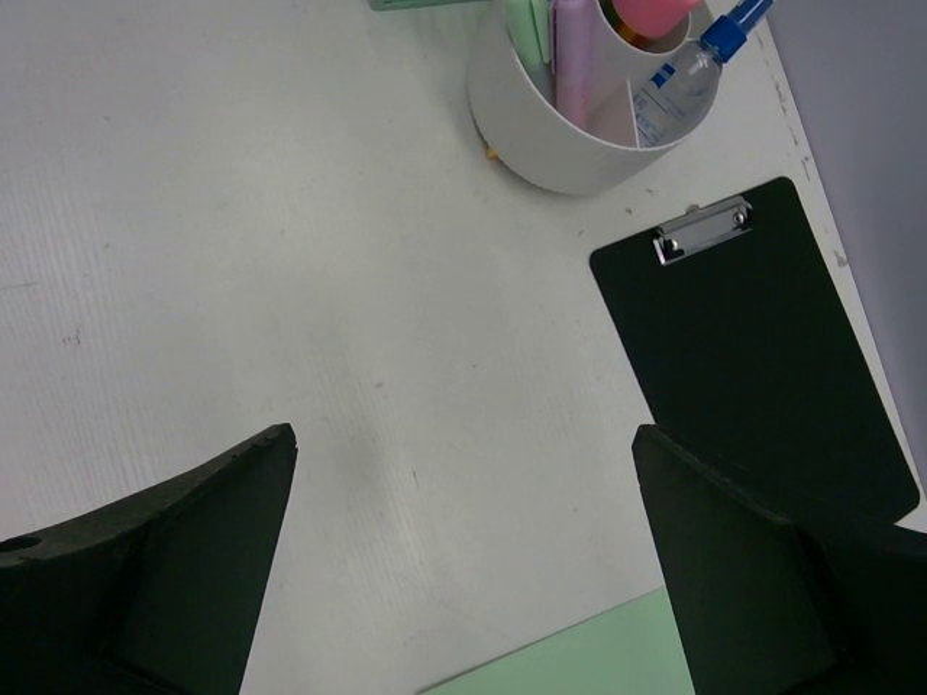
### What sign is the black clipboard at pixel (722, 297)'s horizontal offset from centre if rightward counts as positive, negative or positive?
Positive.

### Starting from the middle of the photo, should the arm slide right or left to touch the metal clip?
Right.

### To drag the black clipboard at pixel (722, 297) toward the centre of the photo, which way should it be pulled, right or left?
Left.

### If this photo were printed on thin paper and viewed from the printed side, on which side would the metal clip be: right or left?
Right.

